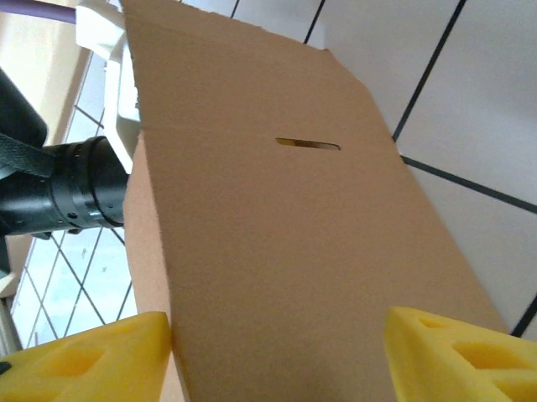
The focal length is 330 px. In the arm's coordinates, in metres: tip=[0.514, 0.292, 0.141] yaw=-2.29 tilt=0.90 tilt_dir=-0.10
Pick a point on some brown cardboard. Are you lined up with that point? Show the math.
Brown cardboard: at (277, 251)
Going straight down, the gripper lands at: (329, 315)
Gap right in the image: about -0.015 m
Gap up in the image: about 0.024 m
Image right, in the arm's axes = (cos(yaw), sin(yaw)) = (cos(-2.29), sin(-2.29)) = (-0.659, -0.752)
Image up, in the arm's axes = (-sin(yaw), cos(yaw)) = (0.752, -0.659)
Move = gap right * image right + gap up * image up = -0.015 * (-0.659, -0.752) + 0.024 * (0.752, -0.659) = (0.028, -0.005) m
Goal = tip + move = (0.514, 0.292) + (0.028, -0.005) = (0.542, 0.287) m
Length of the move = sqrt(0.028^2 + (-0.005)^2) = 0.028 m
Lined up (within 0.02 m)? 0.028 >= 0.02, so no
